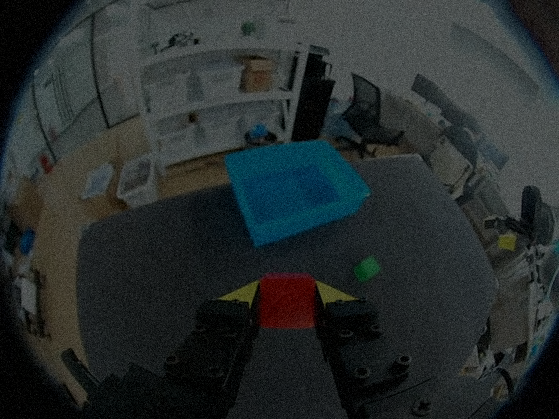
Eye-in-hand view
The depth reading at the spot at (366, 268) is 27.6 cm.
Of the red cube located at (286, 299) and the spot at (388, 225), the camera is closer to the red cube located at (286, 299).
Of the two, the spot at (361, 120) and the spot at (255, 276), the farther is the spot at (361, 120).
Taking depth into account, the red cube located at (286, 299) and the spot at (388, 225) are 35.8 cm apart.
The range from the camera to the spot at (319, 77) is 126.1 cm.
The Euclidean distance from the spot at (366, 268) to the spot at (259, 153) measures 28.5 cm.
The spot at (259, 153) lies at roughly 34.1 cm from the camera.
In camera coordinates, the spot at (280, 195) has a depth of 36.9 cm.
